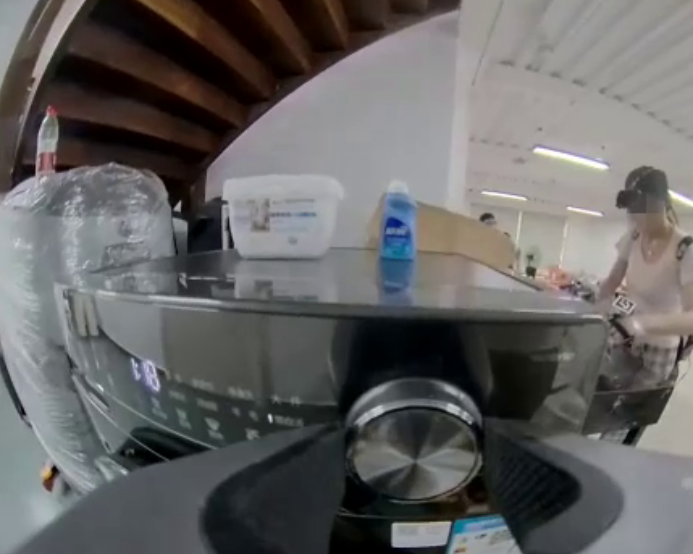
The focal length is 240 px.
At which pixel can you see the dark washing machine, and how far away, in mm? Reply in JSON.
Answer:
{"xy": [210, 341], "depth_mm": 124}

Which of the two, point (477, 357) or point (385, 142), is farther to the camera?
point (385, 142)

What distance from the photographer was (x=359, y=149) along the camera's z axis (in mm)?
1465

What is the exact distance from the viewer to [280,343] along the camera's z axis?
0.11m

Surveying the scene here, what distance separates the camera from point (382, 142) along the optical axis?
1433 mm

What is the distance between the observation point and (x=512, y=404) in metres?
0.09

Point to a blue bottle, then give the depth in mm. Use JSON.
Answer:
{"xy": [396, 230], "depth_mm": 335}

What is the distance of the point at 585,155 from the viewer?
2.29 meters

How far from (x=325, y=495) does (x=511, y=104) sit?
337.0 centimetres

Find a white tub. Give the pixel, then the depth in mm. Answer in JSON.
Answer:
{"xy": [283, 215], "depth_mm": 328}

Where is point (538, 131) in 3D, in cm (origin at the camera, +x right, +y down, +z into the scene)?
(236.2, -203.9, 235.6)

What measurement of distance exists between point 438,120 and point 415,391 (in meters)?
1.71

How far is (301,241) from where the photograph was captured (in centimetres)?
33.1

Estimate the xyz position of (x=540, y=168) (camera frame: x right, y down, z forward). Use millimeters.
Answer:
(2901, -1836, 2933)

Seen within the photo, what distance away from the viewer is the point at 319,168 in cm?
153.0

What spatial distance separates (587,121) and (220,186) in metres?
3.74

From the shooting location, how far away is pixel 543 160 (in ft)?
9.41

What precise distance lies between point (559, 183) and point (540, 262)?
1.41 m

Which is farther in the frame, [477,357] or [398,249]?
[398,249]

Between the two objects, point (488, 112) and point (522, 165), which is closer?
point (488, 112)
